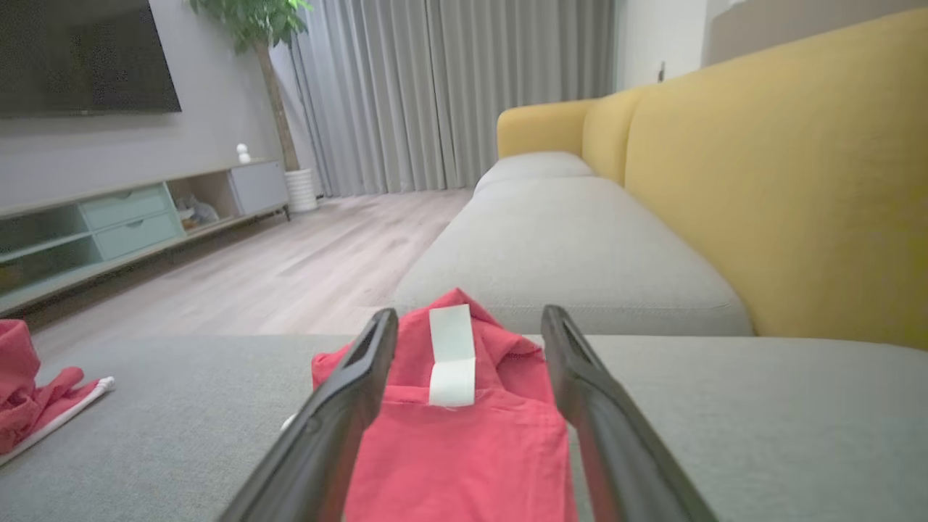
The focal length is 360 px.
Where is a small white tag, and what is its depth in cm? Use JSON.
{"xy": [452, 383], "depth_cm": 20.5}
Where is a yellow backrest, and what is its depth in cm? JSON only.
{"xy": [778, 164], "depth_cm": 47.1}
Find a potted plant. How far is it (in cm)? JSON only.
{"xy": [262, 22], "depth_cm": 259.4}
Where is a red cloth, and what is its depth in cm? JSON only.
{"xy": [468, 462], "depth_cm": 18.6}
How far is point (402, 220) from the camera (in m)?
2.516
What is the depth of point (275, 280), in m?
1.677
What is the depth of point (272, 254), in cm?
207.4
